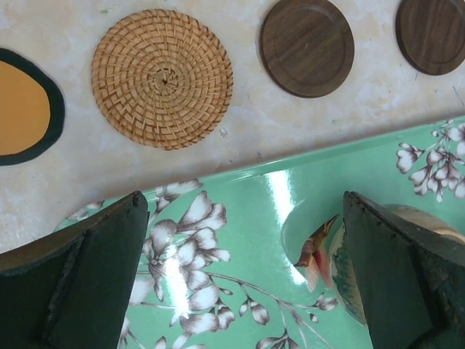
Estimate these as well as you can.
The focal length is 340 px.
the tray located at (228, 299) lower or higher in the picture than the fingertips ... lower
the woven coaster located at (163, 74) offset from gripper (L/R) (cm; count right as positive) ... -6
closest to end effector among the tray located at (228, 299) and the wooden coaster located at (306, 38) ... tray
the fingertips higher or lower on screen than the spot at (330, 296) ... higher
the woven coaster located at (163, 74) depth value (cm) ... 26
